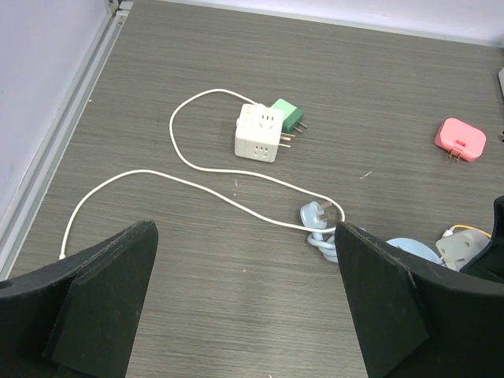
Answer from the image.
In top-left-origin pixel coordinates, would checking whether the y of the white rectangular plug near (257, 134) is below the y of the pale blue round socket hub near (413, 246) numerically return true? Yes
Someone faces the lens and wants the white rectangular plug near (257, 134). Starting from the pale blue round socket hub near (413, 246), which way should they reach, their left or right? Right
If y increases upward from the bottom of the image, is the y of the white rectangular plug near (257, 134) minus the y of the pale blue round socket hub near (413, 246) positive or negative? Positive
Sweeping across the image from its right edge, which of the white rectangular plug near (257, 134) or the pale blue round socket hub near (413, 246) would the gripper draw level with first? The pale blue round socket hub
